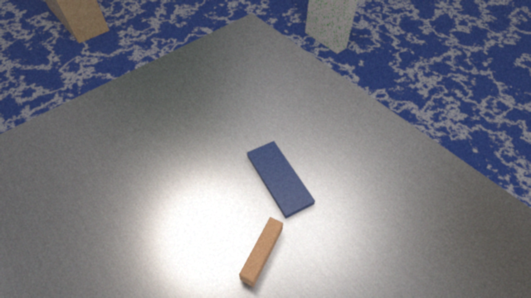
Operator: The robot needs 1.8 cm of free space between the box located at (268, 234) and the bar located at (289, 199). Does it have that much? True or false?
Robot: False.
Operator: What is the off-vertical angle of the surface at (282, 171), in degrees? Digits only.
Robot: 90
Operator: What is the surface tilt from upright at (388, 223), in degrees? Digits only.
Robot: 90
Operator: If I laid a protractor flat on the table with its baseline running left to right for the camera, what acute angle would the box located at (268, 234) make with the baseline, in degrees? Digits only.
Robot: 63
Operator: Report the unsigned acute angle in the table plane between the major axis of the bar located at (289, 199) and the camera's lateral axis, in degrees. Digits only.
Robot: 62
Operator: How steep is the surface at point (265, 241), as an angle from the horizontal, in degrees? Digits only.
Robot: 0
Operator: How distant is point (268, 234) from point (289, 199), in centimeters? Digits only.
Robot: 4.2
